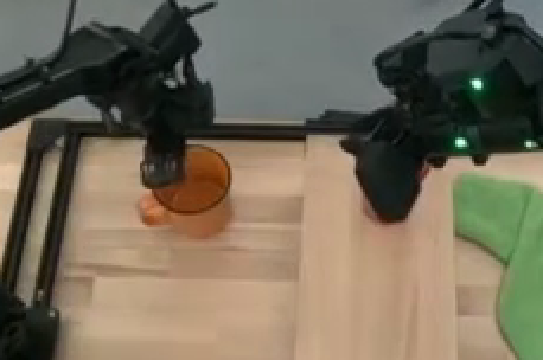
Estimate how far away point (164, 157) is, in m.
0.97
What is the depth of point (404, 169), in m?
0.63
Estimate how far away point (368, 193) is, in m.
0.63
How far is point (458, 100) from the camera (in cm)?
61.9
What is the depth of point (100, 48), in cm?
81.8
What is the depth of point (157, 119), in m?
0.96
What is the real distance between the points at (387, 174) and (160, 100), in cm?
43.8
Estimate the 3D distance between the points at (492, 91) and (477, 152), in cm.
9.0
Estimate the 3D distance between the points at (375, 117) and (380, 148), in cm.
10.4
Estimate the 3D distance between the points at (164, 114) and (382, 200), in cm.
43.0
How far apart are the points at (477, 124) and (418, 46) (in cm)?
8.1
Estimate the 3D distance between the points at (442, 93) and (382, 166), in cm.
8.0
